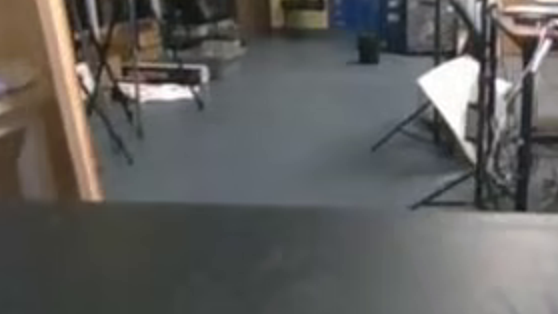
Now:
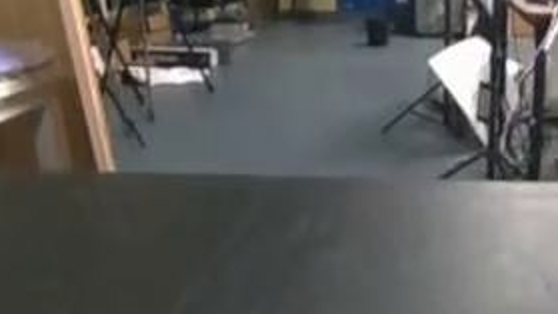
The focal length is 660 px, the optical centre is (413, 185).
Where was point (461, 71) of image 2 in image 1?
[450, 90]
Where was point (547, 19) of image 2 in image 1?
[534, 40]
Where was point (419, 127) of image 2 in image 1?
[408, 145]
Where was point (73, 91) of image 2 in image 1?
[55, 113]
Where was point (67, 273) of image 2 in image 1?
[34, 308]
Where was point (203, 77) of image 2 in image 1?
[193, 93]
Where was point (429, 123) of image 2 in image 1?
[418, 141]
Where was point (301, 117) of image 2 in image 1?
[290, 134]
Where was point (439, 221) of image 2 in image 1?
[413, 254]
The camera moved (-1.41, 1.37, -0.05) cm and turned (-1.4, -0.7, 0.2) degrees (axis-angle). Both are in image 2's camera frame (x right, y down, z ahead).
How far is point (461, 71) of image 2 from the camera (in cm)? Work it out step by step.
Match in image 1: (450, 90)
Lens distortion: small
Without the rotation = (450, 90) rotated by (1.4, 0.7, -0.2) degrees = (458, 73)
Disparity in x = 458 - 461 = -3 px, too small to triangulate
Depth ~ 335.2 cm
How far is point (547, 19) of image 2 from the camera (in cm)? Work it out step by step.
Match in image 1: (534, 40)
Lens distortion: small
Without the rotation = (534, 40) rotated by (1.4, 0.7, -0.2) degrees = (543, 22)
Disparity in x = 543 - 547 = -4 px, too small to triangulate
Depth ~ 213.2 cm
